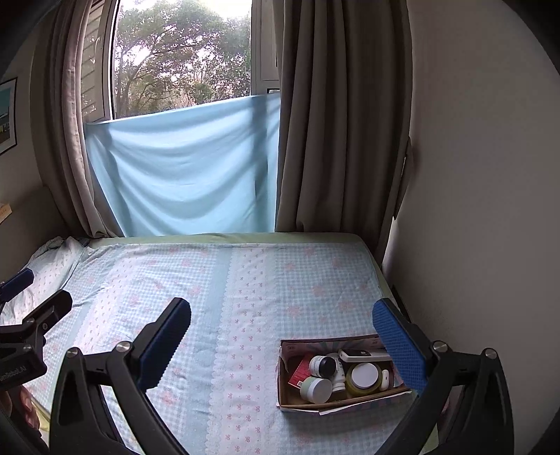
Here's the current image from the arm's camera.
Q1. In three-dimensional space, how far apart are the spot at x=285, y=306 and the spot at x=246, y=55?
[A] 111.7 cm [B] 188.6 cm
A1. A

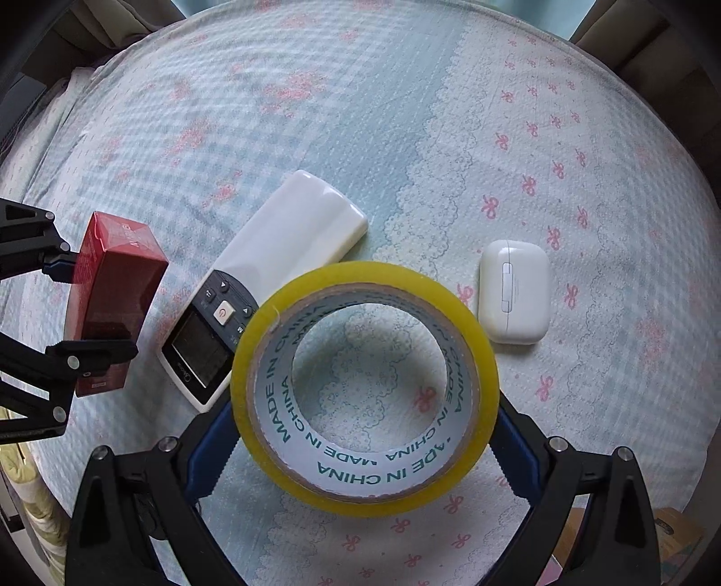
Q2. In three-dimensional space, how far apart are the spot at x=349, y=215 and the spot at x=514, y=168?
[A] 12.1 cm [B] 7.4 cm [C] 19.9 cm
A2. A

